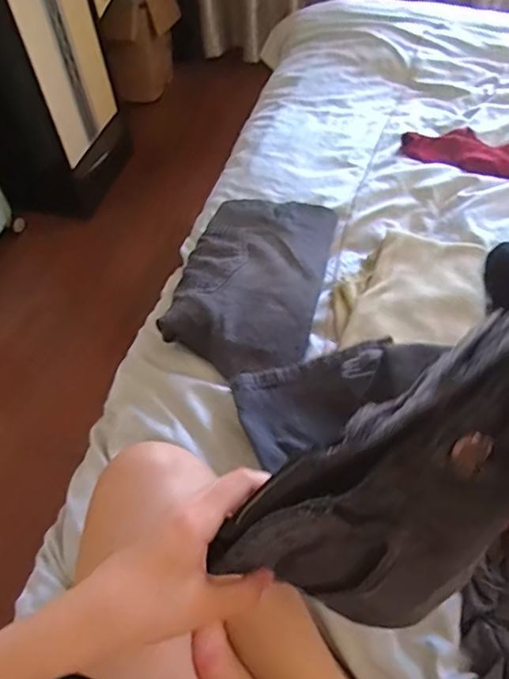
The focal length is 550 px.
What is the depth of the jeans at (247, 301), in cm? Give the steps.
Edges: (272, 201), (229, 381)
True size ~ 24.6 cm
Apparent size = sqrt((272 - 229)**2 + (381 - 201)**2) = 185 px
Depth = focal length * true size / apparent size = 550 * 24.6 / 185 = 73.1 cm
